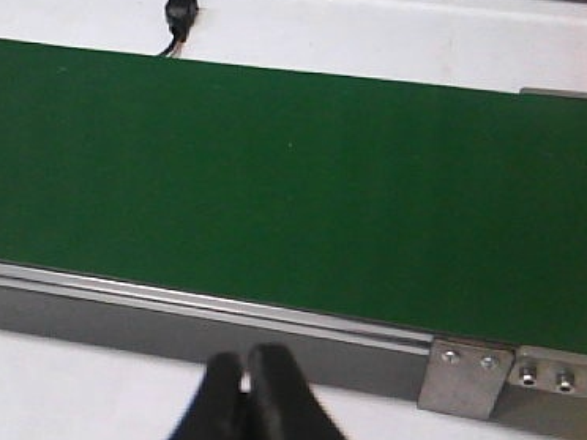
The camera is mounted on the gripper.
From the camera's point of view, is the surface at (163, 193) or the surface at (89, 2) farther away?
the surface at (89, 2)
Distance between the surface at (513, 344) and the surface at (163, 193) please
about 6.8 inches
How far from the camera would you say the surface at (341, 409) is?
about 15.2 inches
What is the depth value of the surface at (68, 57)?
about 17.1 inches
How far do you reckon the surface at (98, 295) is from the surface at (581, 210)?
about 8.9 inches
